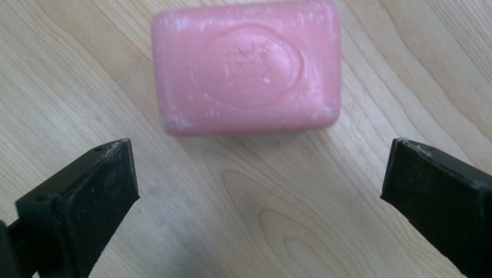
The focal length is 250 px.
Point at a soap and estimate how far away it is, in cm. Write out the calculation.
Position in the image: (246, 66)
Endpoints: (155, 74), (340, 62)
Apparent span = √((340 - 155)² + (74 - 62)²) = 185 px
True span ≈ 6.7 cm
Distance = focal length × true span / apparent span = 250 × 6.7 / 185 = 9.1 cm
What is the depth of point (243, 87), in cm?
9.0
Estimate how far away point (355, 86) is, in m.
0.124
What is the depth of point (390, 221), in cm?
13.1
